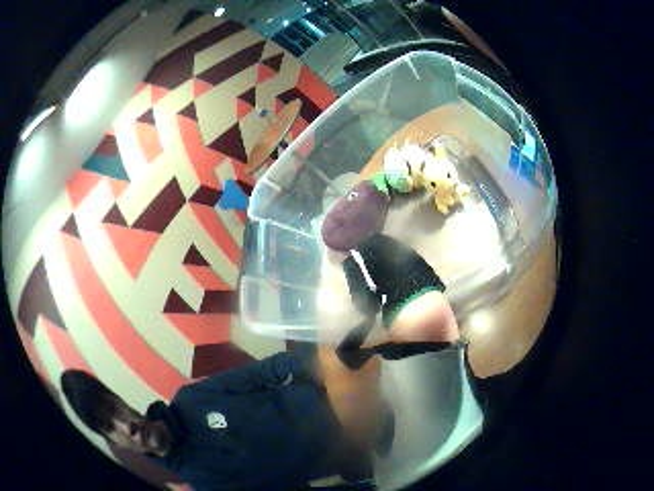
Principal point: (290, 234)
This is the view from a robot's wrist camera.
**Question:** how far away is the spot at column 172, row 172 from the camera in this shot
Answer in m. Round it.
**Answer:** Roughly 1.53 meters.

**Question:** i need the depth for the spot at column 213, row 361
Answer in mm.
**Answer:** Roughly 887 millimeters.

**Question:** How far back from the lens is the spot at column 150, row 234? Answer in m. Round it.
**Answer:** Roughly 1.14 meters.

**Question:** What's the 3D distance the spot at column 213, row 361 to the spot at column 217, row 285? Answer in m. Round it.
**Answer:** Roughly 0.69 meters.

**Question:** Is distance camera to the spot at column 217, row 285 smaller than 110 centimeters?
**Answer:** No.

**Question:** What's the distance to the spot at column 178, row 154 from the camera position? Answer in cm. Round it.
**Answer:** Roughly 159 centimeters.

